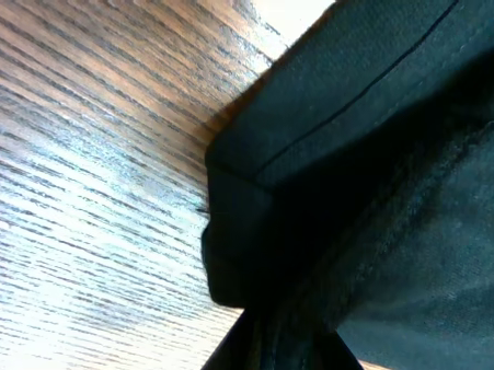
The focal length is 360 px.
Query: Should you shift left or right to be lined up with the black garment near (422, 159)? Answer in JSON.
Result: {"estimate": "right"}
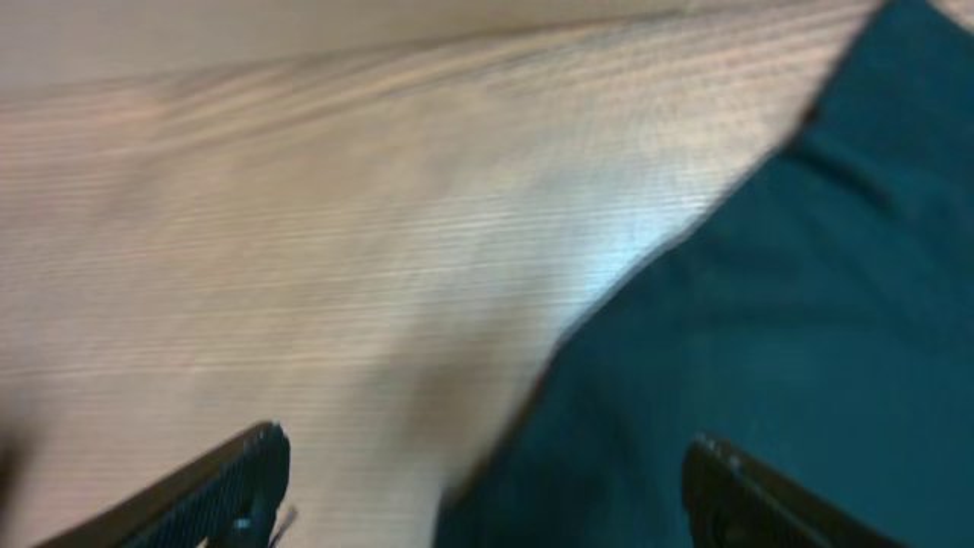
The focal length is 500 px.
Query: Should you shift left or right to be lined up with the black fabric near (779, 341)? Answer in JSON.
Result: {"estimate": "right"}
